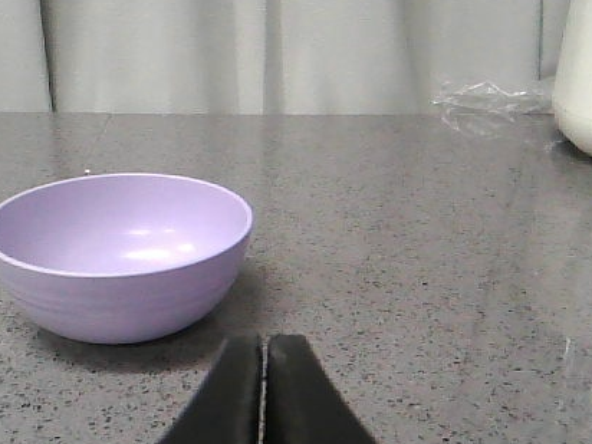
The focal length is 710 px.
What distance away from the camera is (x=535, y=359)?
36.4 centimetres

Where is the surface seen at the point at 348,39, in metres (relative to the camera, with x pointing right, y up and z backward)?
(0.059, 0.206, -0.807)

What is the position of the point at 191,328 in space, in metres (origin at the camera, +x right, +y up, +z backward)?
(-0.055, -0.056, -0.374)

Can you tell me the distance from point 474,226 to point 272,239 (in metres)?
0.150

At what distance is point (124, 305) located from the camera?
310mm

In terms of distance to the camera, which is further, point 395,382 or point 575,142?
point 575,142

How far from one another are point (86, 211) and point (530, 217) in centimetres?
32.3

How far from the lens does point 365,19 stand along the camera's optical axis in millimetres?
797

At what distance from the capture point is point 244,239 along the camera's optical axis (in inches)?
13.68

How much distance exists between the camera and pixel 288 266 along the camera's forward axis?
448mm

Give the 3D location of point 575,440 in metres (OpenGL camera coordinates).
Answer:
(0.116, -0.091, -0.308)

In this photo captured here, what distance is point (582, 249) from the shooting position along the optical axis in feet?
1.613

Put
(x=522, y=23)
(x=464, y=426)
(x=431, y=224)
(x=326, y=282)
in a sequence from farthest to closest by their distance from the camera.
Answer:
1. (x=522, y=23)
2. (x=431, y=224)
3. (x=326, y=282)
4. (x=464, y=426)

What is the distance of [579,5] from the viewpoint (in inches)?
25.61

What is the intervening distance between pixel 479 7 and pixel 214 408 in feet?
2.654

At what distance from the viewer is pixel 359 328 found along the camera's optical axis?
38.5 cm

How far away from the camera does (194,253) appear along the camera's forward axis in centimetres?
40.8

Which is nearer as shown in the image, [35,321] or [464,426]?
[464,426]

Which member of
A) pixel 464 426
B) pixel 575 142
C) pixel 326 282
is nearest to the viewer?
pixel 464 426

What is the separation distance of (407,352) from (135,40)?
54.9 cm

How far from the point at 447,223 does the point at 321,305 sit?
162mm

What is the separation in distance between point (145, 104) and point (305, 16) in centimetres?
20.5
